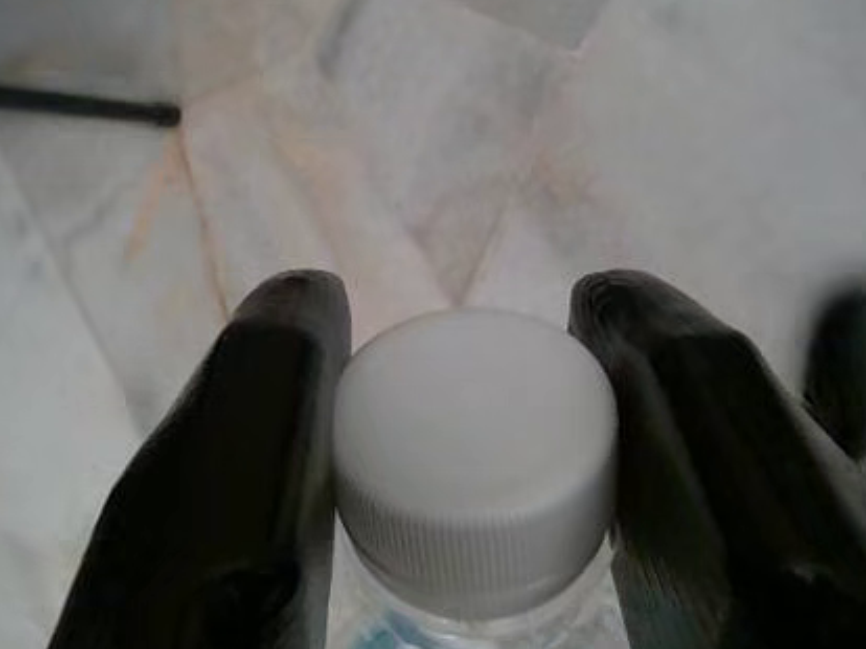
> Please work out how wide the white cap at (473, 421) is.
1.0 in.
